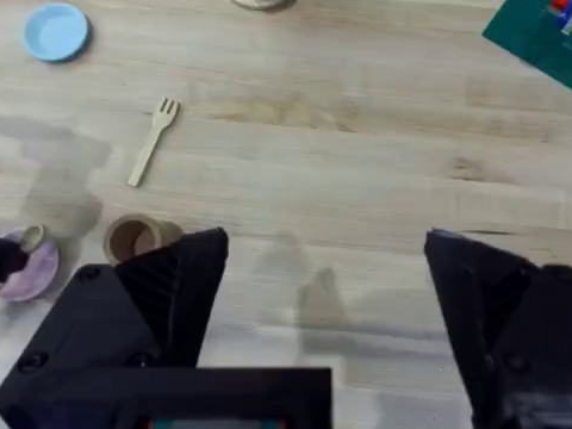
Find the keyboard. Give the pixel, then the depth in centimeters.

The camera can't see the keyboard from here.

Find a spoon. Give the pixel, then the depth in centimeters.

column 32, row 240, 49 cm

